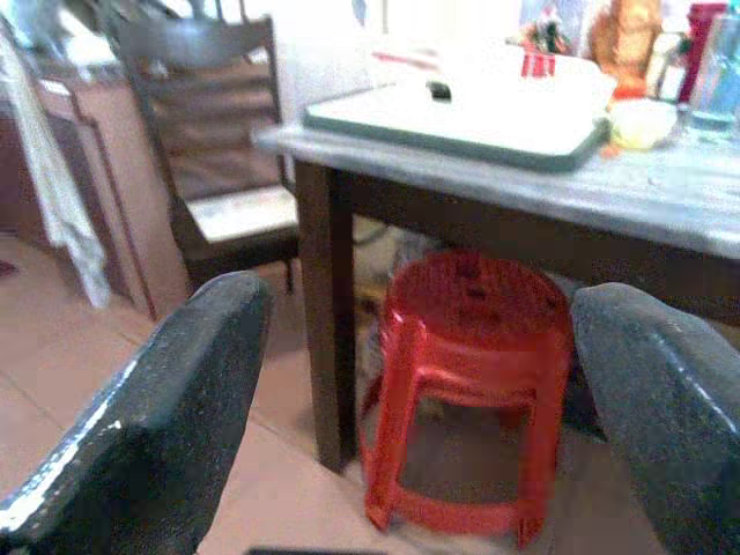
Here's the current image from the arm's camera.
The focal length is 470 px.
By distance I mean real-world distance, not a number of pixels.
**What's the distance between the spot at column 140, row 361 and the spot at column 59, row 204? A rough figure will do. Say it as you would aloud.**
One thousand four hundred ninety-six millimetres.

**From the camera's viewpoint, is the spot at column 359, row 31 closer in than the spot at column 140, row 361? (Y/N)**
N.

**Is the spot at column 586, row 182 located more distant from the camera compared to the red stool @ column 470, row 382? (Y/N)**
N.

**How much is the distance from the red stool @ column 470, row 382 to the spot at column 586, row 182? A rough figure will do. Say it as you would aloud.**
Three hundred twenty-five millimetres.

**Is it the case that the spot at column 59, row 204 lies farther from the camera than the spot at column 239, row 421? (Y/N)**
Y.

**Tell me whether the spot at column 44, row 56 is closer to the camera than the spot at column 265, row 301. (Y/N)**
N.

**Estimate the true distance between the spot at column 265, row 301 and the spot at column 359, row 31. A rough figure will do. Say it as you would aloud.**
One thousand three hundred thirty-two millimetres.

